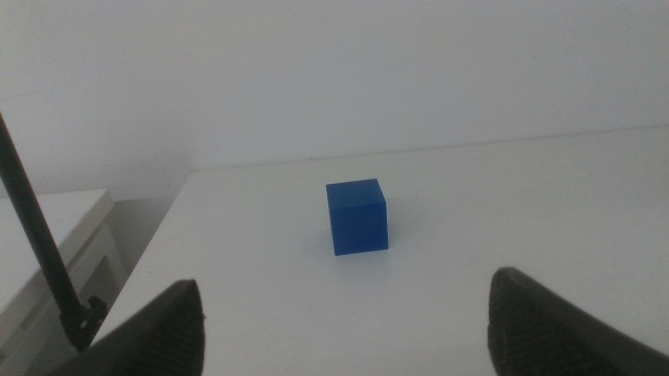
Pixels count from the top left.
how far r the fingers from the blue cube about 29.9 cm
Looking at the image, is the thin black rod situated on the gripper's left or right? left
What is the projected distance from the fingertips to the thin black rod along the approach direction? about 26.6 cm
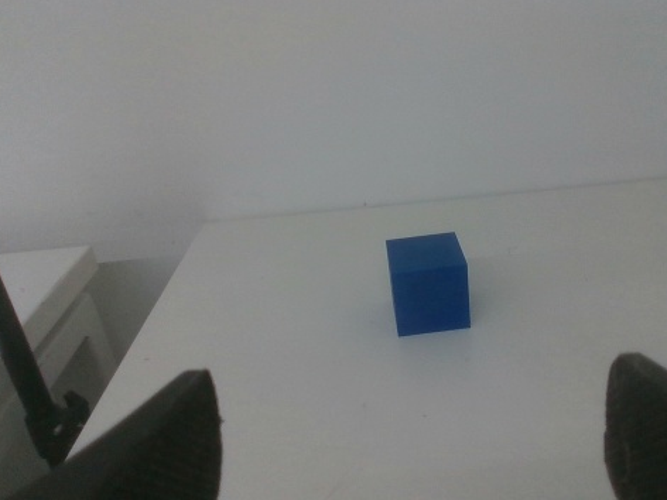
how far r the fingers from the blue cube about 30.0 cm
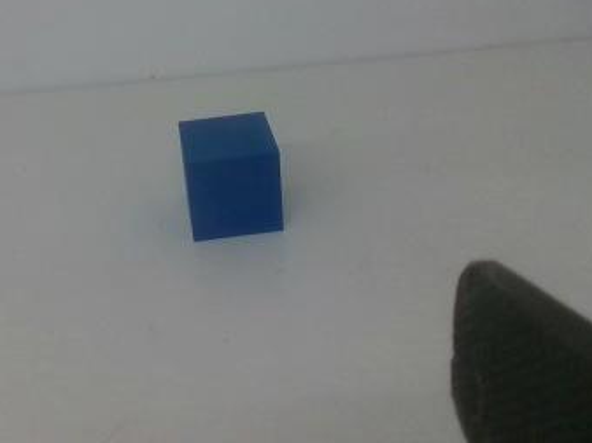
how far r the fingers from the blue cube about 29.9 cm
